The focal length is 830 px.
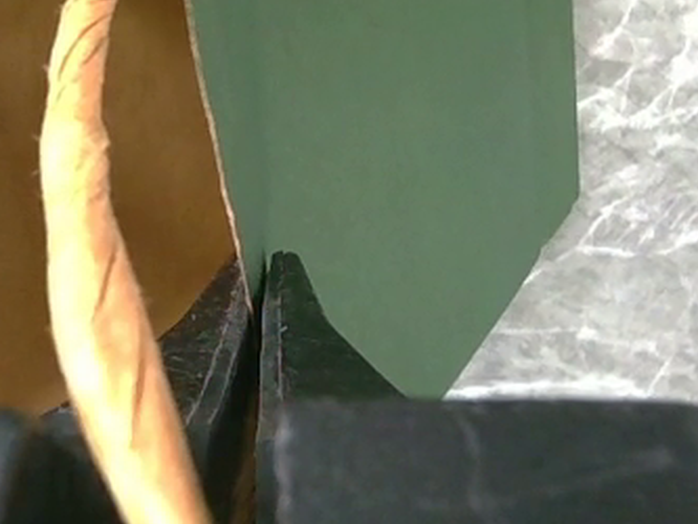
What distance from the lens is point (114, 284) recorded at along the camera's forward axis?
7.2 cm

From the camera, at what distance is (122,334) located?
7.0 cm

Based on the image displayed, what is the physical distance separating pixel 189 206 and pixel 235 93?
144 millimetres

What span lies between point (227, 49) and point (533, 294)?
1.065 feet

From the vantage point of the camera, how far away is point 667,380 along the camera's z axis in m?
0.45

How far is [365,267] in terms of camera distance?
0.600 ft

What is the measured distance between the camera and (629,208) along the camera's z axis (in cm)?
42.3

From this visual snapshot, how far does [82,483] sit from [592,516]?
2.5 cm

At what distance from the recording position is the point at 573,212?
0.42 meters

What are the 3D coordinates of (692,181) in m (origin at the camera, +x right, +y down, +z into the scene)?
(0.172, -0.041, 0.423)

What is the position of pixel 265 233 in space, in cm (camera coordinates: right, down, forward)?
(-1.5, -0.5, 14.2)

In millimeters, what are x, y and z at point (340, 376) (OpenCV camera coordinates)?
(-1, 12, 90)

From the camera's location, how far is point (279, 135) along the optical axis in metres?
0.15

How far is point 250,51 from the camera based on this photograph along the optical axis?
13.6 cm

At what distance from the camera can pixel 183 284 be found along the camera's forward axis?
0.876 ft
